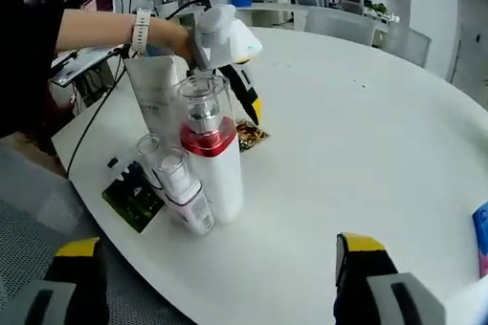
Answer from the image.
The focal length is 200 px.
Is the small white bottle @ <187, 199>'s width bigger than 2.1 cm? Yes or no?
Yes

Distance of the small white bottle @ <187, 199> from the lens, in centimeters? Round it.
16

